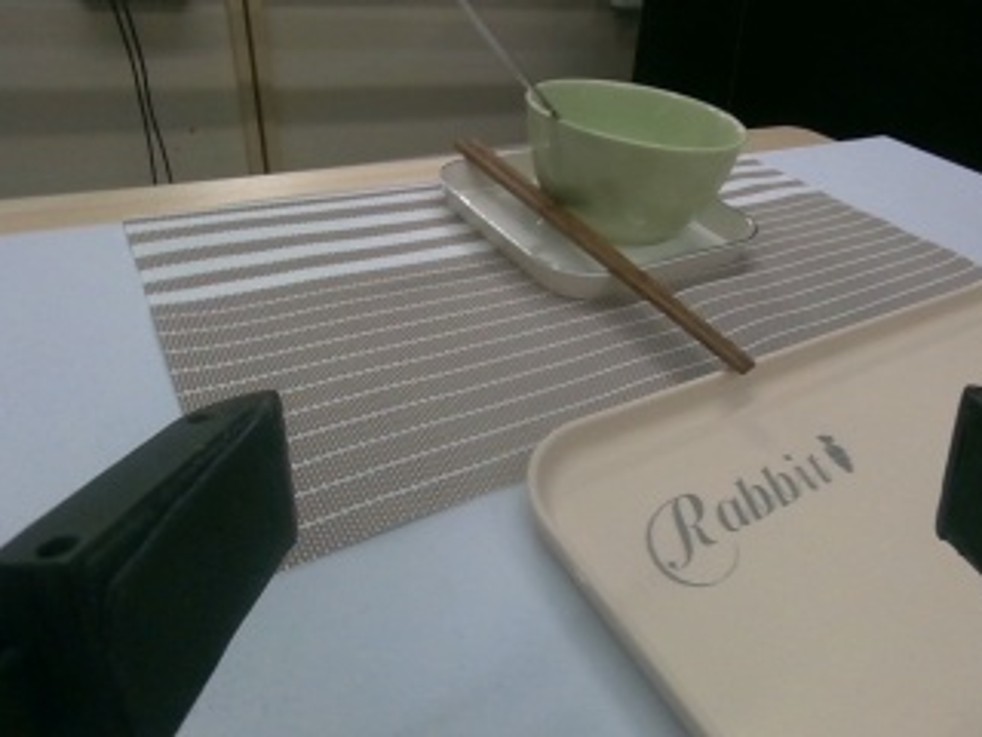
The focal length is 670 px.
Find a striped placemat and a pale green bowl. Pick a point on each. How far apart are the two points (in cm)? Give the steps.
Striped placemat: at (339, 299), depth: about 30.3 cm
Pale green bowl: at (633, 158), depth: about 32.1 cm
Offset in the image plane: about 15.3 cm
Depth offset = 32.1 - 30.3 = 1.8 cm
Distance = sqrt(offset in the image plane^2 + depth offset^2) = sqrt(15.3^2 + 1.8^2) = 15.4 cm
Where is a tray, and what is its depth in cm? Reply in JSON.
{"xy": [808, 621], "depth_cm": 19.3}
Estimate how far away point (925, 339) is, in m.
0.34
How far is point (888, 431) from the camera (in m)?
0.27
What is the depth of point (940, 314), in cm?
35.4
